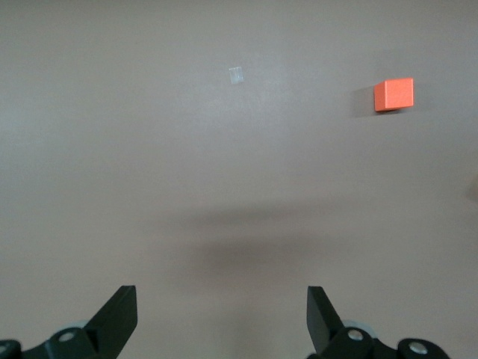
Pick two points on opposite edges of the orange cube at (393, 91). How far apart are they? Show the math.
Real size ≈ 5.2 cm
Edges: (393, 79), (395, 109)
Apparent size = √((395 - 393)² + (109 - 79)²) = 30 px
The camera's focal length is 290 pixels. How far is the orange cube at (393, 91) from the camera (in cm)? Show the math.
Distance from the camera = focal length × real size / apparent size = 290 × 5.2 / 30 = 50.3 cm
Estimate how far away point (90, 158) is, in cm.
59.5
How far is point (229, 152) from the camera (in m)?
0.582
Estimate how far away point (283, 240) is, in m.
0.602
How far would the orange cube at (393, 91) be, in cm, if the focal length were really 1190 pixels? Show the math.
Distance from the camera = focal length × real size / apparent size = 1190 × 5.2 / 30 = 206.3 cm
